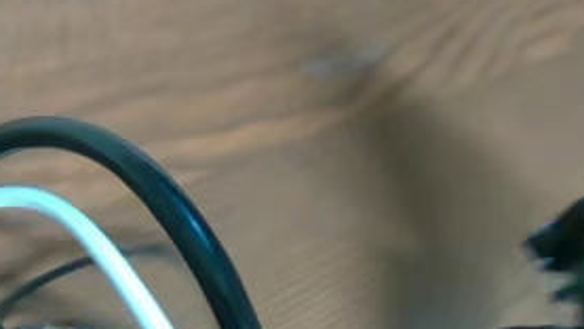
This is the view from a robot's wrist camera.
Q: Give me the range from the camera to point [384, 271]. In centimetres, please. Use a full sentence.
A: Looking through the camera, point [384, 271] is about 44.4 centimetres away.
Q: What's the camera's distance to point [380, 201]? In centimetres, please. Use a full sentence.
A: From the lens, point [380, 201] is about 46.4 centimetres away.
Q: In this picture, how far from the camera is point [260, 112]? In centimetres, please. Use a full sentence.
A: The distance between the lens and point [260, 112] is 42.7 centimetres.
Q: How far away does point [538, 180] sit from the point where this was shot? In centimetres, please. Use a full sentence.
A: The distance between the lens and point [538, 180] is 58.9 centimetres.
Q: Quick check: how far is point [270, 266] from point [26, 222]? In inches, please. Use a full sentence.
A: In the real scene, point [270, 266] and point [26, 222] are separated by 5.4 inches, point to point.
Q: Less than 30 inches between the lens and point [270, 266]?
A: yes
